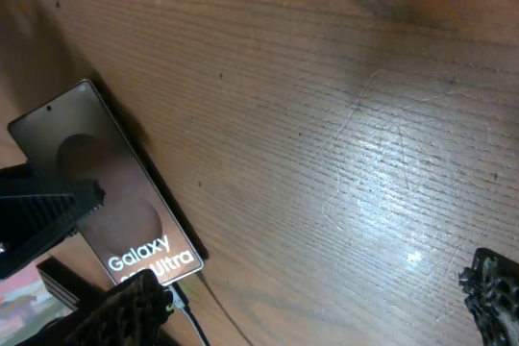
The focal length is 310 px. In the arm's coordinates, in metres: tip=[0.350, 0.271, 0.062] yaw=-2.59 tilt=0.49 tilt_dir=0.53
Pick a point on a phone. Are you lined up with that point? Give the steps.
Phone: pixel (72, 139)
Spot straight below the gripper: (373, 190)
Gap right in the image: about -0.219 m
Gap up in the image: about -0.001 m
Image right, in the arm's axes = (cos(yaw), sin(yaw)) = (cos(-2.59), sin(-2.59)) = (-0.852, -0.524)
Image up, in the arm's axes = (-sin(yaw), cos(yaw)) = (0.524, -0.852)
Move = gap right * image right + gap up * image up = -0.219 * (-0.852, -0.524) + (-0.001) * (0.524, -0.852) = (0.186, 0.116) m
Target = tip + move = (0.350, 0.271) + (0.186, 0.116) = (0.536, 0.387) m
Length of the move = sqrt(0.186^2 + 0.116^2) = 0.219 m
Lined up (within 0.02 m)? 0.219 >= 0.02, so no
